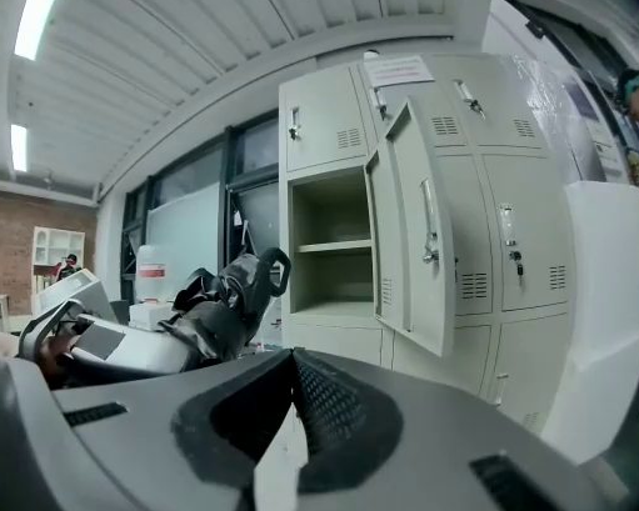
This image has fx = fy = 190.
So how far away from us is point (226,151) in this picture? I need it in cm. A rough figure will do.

It's roughly 153 centimetres from the lens.

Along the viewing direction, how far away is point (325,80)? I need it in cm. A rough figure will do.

The camera is 55 centimetres from point (325,80).

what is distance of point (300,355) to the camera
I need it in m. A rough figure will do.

Roughly 0.10 metres.

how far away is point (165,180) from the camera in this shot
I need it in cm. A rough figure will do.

It's roughly 203 centimetres from the lens.

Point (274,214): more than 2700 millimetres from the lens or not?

No

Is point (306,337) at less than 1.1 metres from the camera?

Yes

